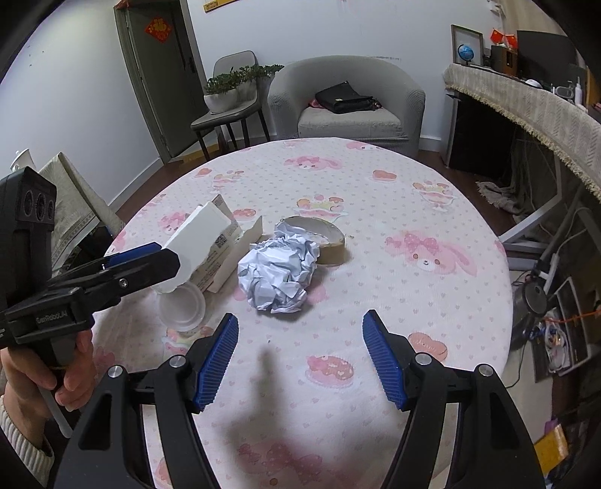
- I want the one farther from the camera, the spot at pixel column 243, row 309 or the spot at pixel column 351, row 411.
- the spot at pixel column 243, row 309
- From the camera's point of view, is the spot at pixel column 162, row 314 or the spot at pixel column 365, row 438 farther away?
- the spot at pixel column 162, row 314
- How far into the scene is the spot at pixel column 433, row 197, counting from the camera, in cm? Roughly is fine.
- about 22 centimetres
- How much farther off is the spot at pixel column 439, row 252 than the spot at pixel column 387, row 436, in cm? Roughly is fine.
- about 8 centimetres
